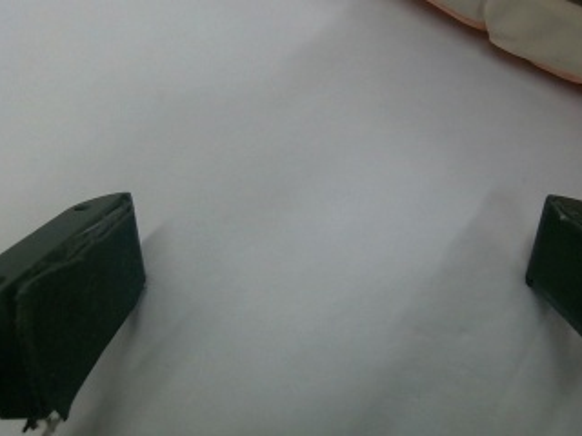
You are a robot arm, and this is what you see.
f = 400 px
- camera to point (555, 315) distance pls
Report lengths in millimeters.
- 84 mm
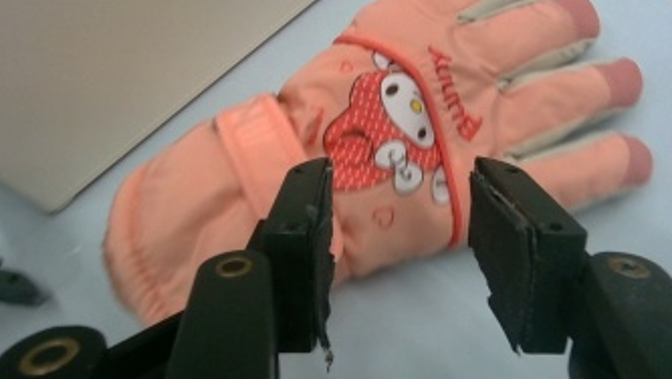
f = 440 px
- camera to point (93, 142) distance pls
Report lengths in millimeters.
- 206 mm
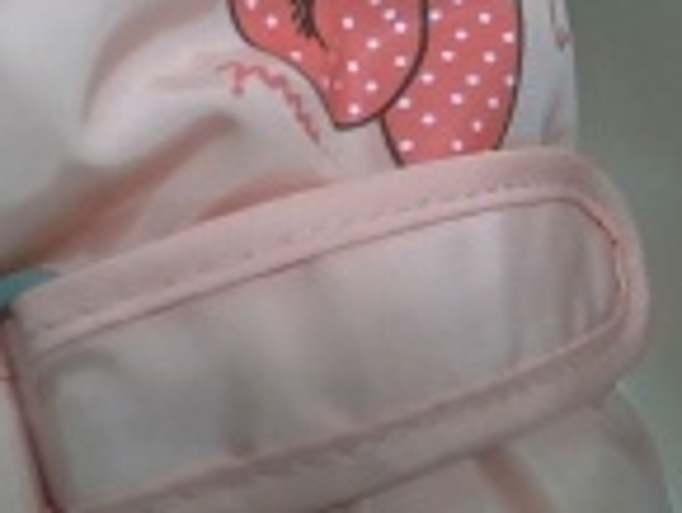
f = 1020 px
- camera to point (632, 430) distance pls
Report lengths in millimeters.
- 88 mm
